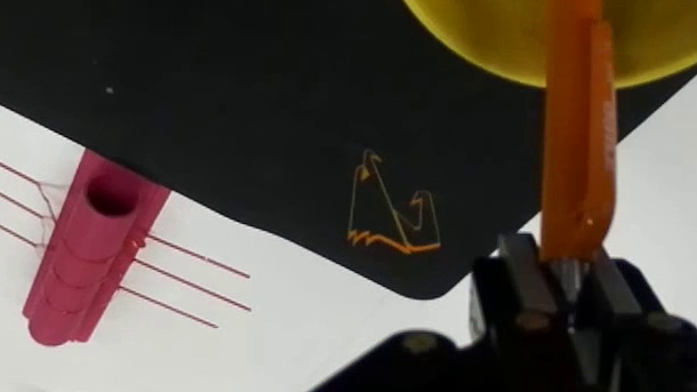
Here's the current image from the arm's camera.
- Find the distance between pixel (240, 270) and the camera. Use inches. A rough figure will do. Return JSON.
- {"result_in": 17}
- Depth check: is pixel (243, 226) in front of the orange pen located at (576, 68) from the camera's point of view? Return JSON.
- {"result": false}
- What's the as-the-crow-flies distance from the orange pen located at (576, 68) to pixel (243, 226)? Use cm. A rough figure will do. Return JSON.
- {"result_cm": 27}
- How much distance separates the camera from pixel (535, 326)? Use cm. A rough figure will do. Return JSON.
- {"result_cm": 12}
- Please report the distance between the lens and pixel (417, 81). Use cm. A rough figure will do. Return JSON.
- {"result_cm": 30}
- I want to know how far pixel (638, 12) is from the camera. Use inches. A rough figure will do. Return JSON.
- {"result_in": 7}
